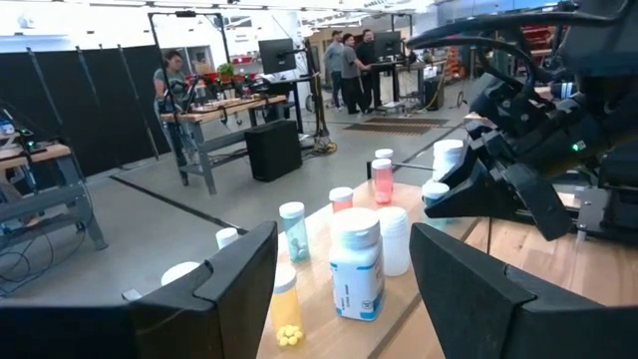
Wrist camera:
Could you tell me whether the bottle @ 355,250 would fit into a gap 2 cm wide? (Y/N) N.
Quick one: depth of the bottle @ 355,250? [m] 0.245 m.
